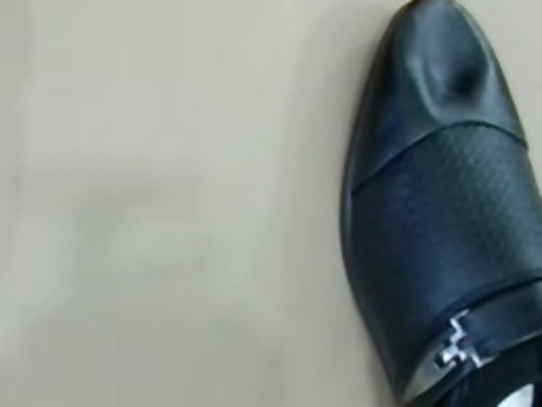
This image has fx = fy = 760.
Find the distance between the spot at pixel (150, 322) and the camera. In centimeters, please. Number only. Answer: 33.6
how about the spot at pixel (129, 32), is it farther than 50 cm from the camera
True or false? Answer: false
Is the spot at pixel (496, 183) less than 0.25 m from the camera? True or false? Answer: false
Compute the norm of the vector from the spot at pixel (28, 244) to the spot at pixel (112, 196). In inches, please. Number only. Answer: 1.7
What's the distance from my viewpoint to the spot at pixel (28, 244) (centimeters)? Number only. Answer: 32.4
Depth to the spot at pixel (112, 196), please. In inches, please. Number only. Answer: 13.2
